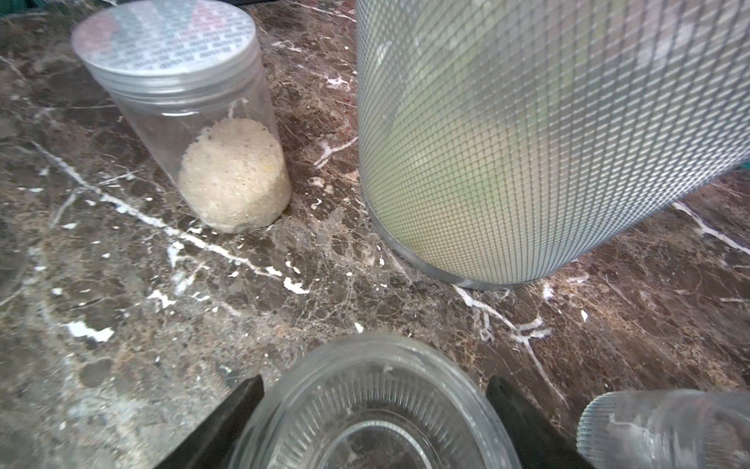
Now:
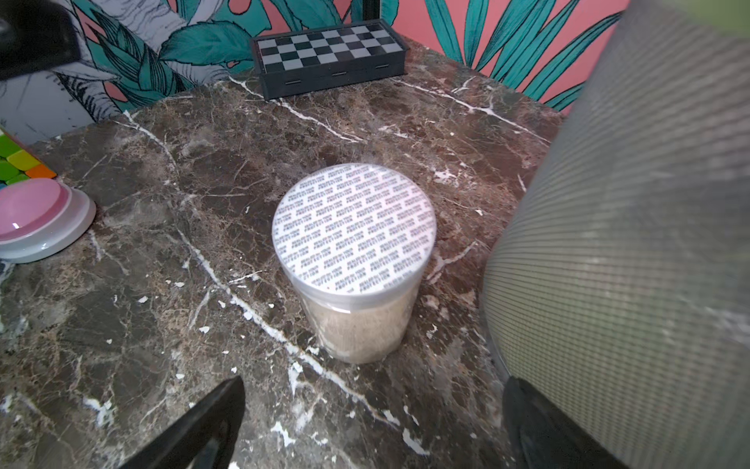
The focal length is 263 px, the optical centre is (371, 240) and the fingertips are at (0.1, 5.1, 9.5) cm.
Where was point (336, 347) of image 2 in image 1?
[214, 219]
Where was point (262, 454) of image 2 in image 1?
[138, 317]
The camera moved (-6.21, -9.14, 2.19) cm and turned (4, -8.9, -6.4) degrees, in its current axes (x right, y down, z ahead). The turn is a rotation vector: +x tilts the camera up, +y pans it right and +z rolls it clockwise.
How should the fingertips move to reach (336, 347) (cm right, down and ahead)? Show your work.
In image 1: (214, 219)
Lens distortion: small
With the camera's turn undone = (214, 219) rotated by (-4, 8.9, 6.4) degrees = (268, 224)
Shift in y = 224 - 347 = -123 px
Pixels from centre = 224 - 240 = -16 px
Depth = (focal length · move down - pixels from centre · move ahead) / shift = (263 · (-9.14) - (-16) · 2.19) / (-123) = (-2403.82 - (-35.04)) / (-123) = -2368.78 / (-123) = 19.3 cm
Right of the camera ≈ -2.6 cm
Down from the camera ≈ 7.3 cm
From the fingertips = (right, down, depth) - fingertips = (-2.6, 7.3, 19.3) - (0.1, 5.1, 9.5) = (-2.7, 2.2, 9.8) cm
Between the fingers? no
